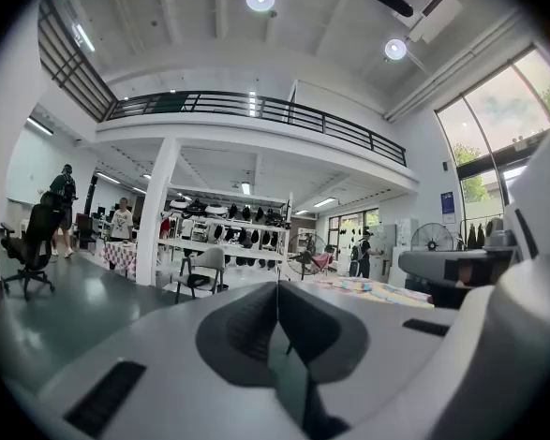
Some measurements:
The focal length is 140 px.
The distance from the camera to the surface at <402, 203> comes out to 306 centimetres.
The distance from the camera to the surface at <261, 92> comes out to 346 centimetres.
The distance from the camera to the surface at <289, 114> comes out to 238 centimetres.
The distance from the camera to the surface at <164, 192> comes out to 182 centimetres.
